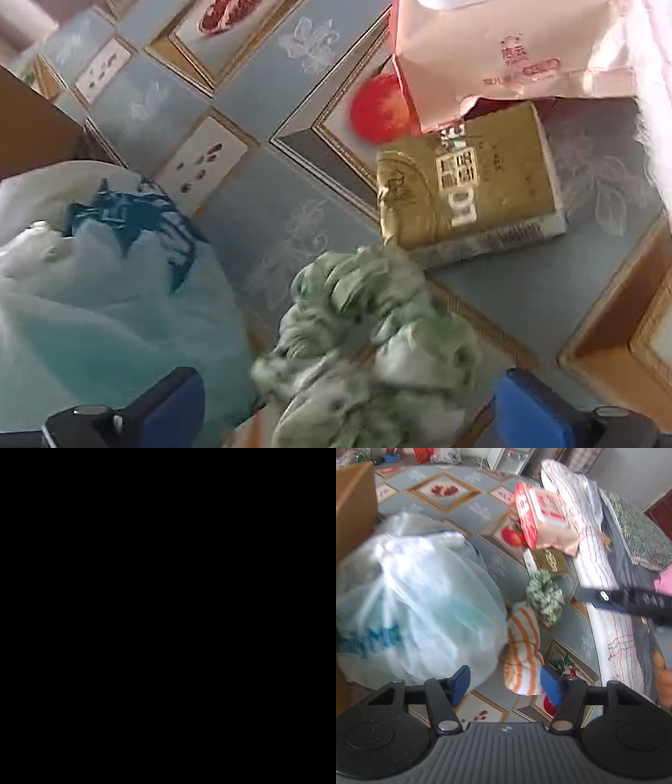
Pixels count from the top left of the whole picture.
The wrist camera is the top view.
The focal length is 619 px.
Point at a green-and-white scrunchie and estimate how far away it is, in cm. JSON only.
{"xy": [365, 359], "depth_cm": 22.3}
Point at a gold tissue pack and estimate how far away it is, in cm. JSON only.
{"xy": [465, 185], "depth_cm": 24.3}
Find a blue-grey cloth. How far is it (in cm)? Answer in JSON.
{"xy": [307, 219], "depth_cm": 31.1}
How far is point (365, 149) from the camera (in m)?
0.313
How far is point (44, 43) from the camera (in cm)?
61.1
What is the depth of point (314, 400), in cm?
20.5
